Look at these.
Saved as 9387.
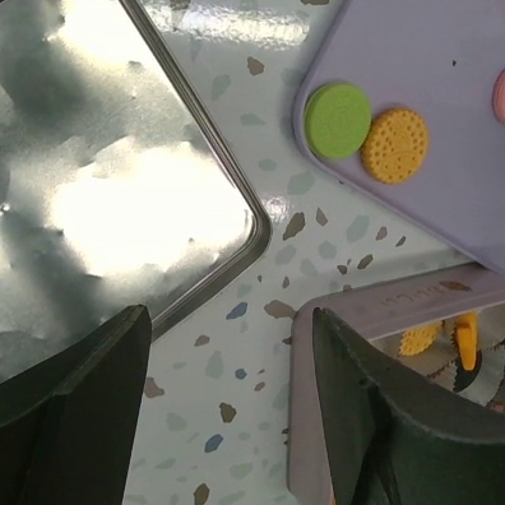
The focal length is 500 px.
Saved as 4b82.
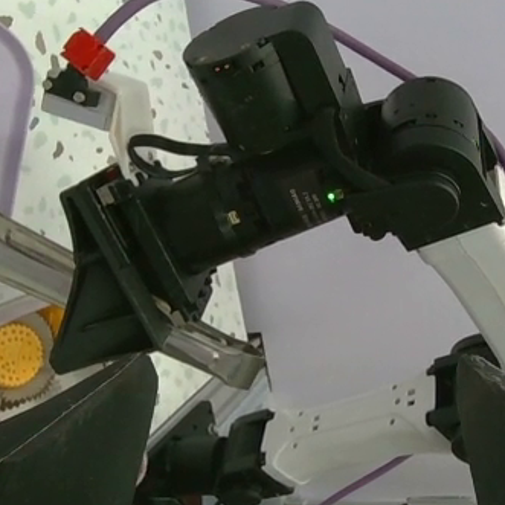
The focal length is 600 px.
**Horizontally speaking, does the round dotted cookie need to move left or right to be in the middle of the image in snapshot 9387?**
left

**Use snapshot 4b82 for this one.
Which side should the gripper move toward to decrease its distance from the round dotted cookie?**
left

